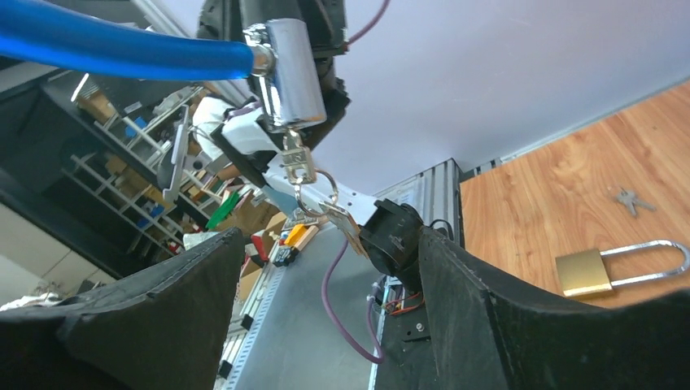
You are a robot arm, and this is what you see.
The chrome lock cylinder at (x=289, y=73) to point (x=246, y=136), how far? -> The distance of the chrome lock cylinder at (x=289, y=73) from point (x=246, y=136) is about 14.9 inches.
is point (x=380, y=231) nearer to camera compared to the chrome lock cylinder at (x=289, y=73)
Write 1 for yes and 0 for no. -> 0
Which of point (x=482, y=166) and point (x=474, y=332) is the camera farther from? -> Between point (x=482, y=166) and point (x=474, y=332), the one lying at greater depth is point (x=482, y=166).
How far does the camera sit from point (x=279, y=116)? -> Relative to the camera, point (x=279, y=116) sits at a depth of 5.3 inches.
